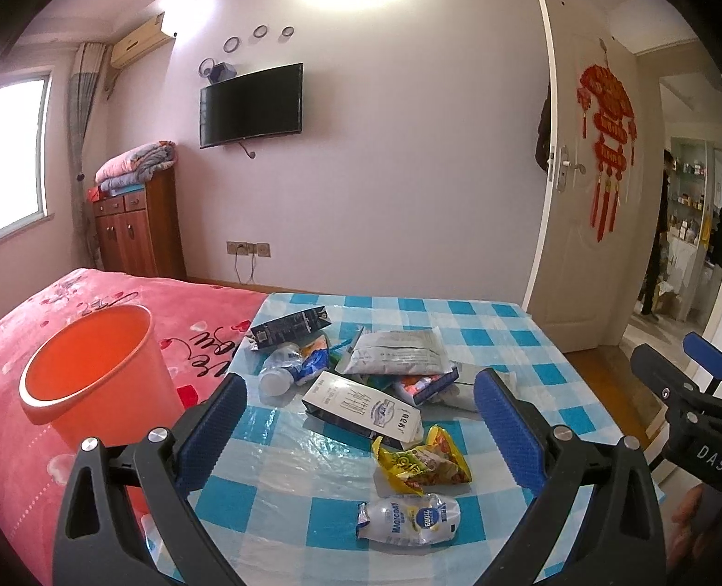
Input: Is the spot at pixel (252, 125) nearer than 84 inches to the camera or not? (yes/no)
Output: Yes.
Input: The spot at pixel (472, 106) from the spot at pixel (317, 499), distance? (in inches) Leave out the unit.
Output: 63.0
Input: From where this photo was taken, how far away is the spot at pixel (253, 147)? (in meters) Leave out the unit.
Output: 1.441
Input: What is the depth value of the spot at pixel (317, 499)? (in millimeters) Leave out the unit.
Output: 217
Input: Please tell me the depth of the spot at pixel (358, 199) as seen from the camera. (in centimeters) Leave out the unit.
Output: 148.3
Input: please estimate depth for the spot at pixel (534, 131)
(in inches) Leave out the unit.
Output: 44.2
